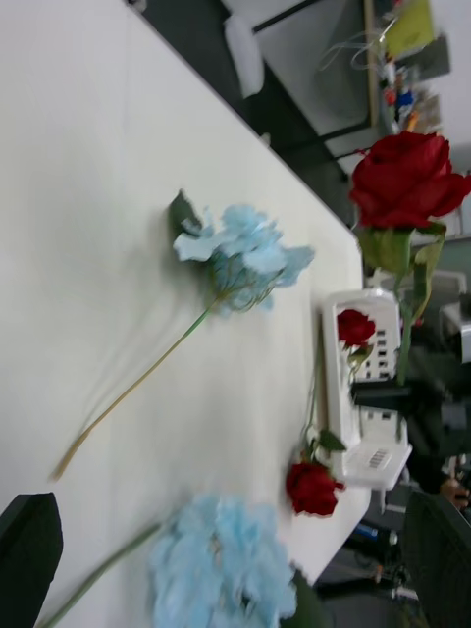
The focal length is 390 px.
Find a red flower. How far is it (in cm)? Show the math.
Position in the image: (353, 328)
Endpoints: (356, 310), (356, 345)
Apparent size = 345 − 310 = 35 px
Physical size ≈ 7.2 cm
Distance from the camera = focal length × physical size ÷ apparent size = 390 × 7.2 ÷ 35 = 80.2 cm
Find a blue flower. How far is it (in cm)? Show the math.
Position in the image: (211, 561)
Endpoints: (150, 562), (287, 562)
Apparent size = 287 − 150 = 137 px
Physical size ≈ 12.0 cm
Distance from the camera = focal length × physical size ÷ apparent size = 390 × 12.0 ÷ 137 = 34.2 cm
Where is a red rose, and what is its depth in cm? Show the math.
Position in the image: (306, 487)
Endpoints: (286, 486), (334, 490)
Apparent size = √((334 − 286)² + (490 − 486)²) = 48 px
Physical size ≈ 7.1 cm
Distance from the camera = focal length × physical size ÷ apparent size = 390 × 7.1 ÷ 48 = 57.7 cm
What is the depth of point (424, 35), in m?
1.941
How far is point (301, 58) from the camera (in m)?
2.308
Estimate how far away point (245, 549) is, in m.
0.317
